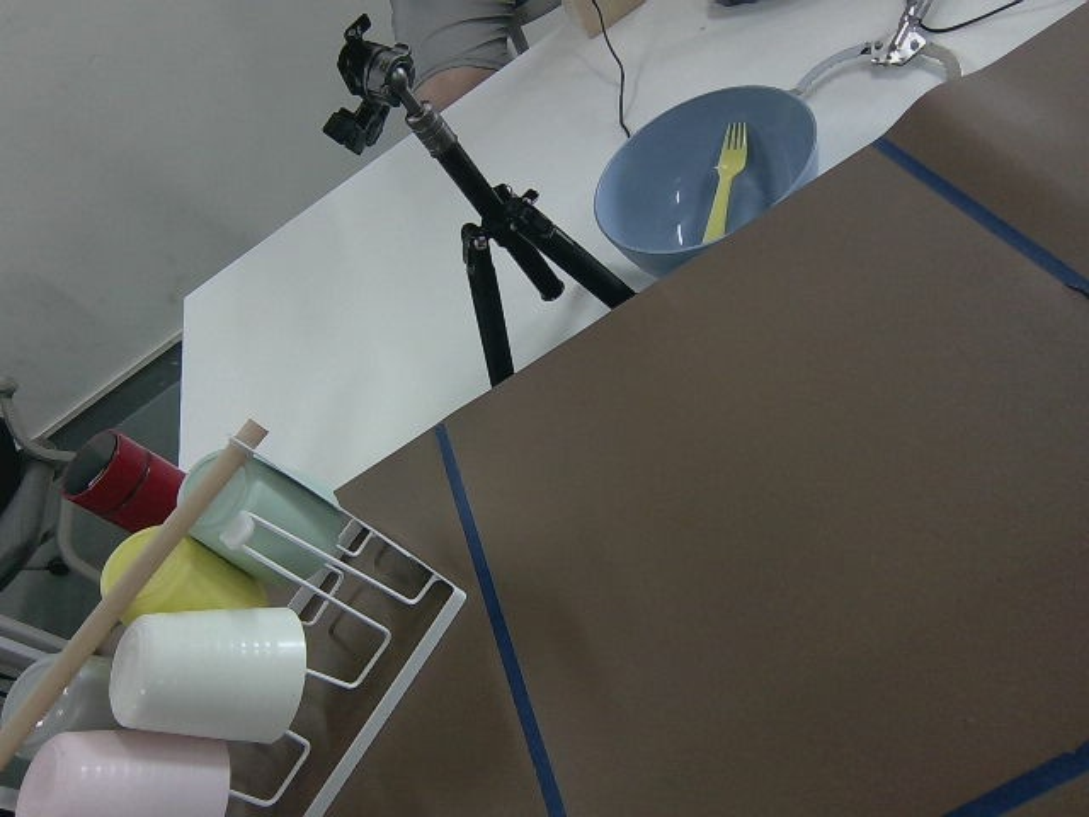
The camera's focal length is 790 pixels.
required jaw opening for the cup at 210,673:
6.5 centimeters.
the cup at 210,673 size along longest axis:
9.9 centimeters.
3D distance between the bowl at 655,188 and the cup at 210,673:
54.7 centimeters.
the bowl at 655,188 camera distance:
73.5 centimeters.
